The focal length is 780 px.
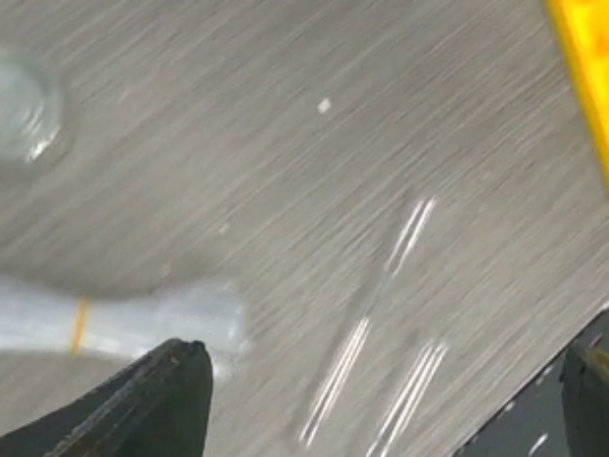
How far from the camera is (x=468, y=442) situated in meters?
0.415

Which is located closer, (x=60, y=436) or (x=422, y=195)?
(x=60, y=436)

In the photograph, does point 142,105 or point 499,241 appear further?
point 499,241

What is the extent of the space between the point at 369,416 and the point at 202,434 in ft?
0.875

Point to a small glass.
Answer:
(2, 103)

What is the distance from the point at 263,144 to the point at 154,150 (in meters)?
0.052

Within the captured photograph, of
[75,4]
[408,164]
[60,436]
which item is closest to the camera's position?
[60,436]

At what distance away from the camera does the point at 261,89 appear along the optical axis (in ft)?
1.290

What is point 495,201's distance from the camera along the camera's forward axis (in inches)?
16.54

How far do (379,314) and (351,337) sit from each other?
1.9cm

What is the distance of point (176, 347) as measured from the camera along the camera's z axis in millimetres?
139

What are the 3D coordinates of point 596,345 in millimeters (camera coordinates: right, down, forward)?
(171, 69, 434)

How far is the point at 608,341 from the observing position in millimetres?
435

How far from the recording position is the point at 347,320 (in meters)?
0.401

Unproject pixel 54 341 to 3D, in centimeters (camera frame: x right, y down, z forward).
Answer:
(-10.5, 4.9, 34.3)

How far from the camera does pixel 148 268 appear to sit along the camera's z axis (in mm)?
379

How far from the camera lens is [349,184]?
402 millimetres
